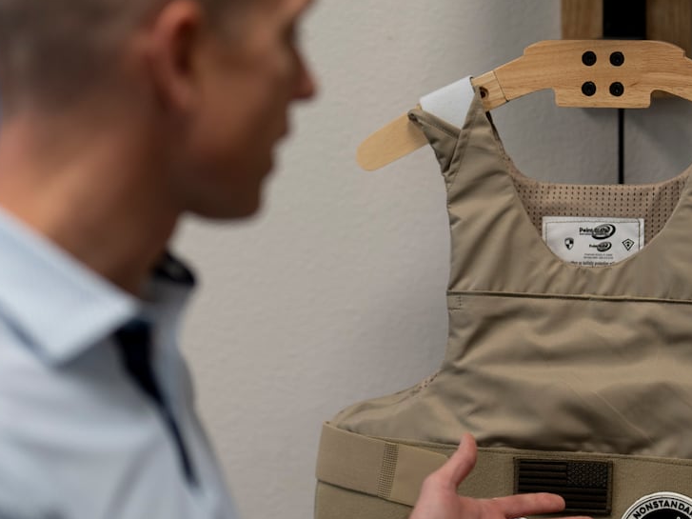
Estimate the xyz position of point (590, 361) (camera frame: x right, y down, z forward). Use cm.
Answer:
(25, 11, 133)

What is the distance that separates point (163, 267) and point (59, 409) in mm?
176

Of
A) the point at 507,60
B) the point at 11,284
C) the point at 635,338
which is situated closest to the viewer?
the point at 11,284

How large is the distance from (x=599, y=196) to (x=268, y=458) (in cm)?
60

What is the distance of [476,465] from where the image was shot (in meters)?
1.32

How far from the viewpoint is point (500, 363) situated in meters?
1.35

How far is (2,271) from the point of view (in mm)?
700

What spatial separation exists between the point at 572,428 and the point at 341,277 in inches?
18.2

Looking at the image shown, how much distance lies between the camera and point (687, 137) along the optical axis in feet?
5.08

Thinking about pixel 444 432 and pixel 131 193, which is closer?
pixel 131 193

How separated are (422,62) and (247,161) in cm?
91

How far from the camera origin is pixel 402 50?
1.63m

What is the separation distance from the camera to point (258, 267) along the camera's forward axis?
1701 millimetres

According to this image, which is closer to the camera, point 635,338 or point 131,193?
point 131,193

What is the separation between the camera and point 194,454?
0.81 meters

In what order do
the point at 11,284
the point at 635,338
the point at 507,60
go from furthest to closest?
the point at 507,60 > the point at 635,338 > the point at 11,284

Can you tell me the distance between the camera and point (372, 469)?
1.36 meters

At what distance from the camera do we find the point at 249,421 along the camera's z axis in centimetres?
173

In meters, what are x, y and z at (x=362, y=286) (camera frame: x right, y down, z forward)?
(0.02, 0.03, 1.67)

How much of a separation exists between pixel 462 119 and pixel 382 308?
1.18ft

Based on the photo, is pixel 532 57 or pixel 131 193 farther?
pixel 532 57

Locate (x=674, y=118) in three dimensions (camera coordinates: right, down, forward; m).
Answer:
(0.40, -0.17, 1.55)

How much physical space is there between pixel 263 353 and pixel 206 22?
40.7 inches
